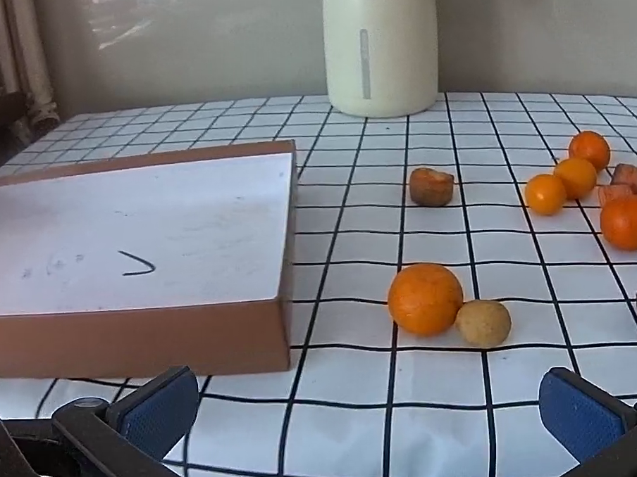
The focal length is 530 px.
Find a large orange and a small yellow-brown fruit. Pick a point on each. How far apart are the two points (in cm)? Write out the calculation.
Large orange: pixel (426, 297), depth ≈ 27.1 cm
Small yellow-brown fruit: pixel (481, 322), depth ≈ 26.3 cm
Gap in the image plane ≈ 3.0 cm
Depth gap = 27.1 - 26.3 = 0.8 cm
Total distance = √(gap in the image plane² + depth gap²) = √(3.0² + 0.8²) = 3.1 cm
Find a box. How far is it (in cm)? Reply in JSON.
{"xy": [141, 264], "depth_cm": 35.2}
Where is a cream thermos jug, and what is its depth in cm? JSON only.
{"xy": [379, 4], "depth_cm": 52.6}
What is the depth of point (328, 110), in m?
0.632
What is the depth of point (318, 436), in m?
0.230
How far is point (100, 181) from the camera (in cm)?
41.3
